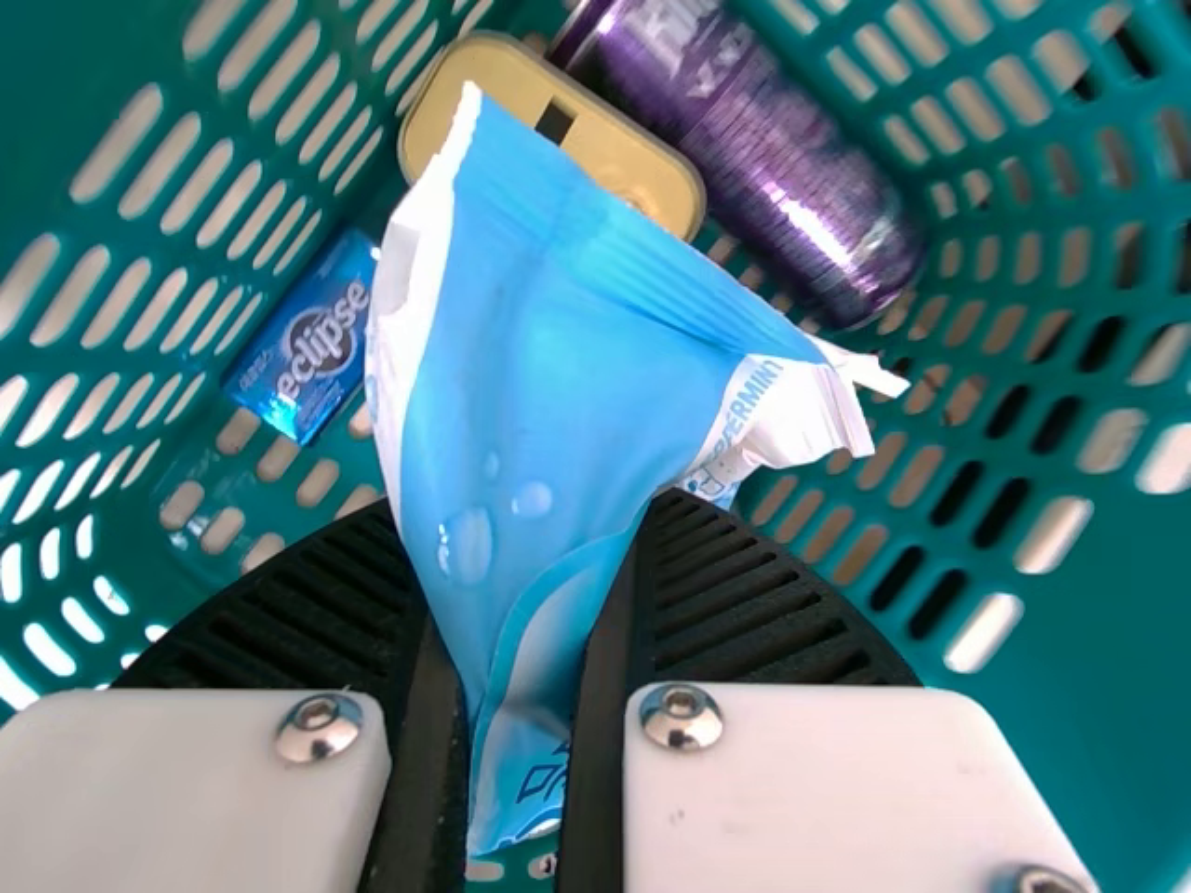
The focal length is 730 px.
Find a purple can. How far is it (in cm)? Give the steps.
Pixel: (782, 168)
Edges: (706, 183), (799, 87)
Size in the image = √((799 - 706)² + (183 - 87)²) = 134 px
Actual size ≈ 4.5 cm
Distance = focal length × actual size / size in the image = 730 × 4.5 / 134 = 24.5 cm
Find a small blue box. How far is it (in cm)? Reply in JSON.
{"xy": [307, 343], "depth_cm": 26.1}
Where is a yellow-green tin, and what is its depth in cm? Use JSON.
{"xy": [561, 121], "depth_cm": 24.0}
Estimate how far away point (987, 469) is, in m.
0.23
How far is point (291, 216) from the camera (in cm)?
22.3
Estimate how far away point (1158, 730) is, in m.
0.16
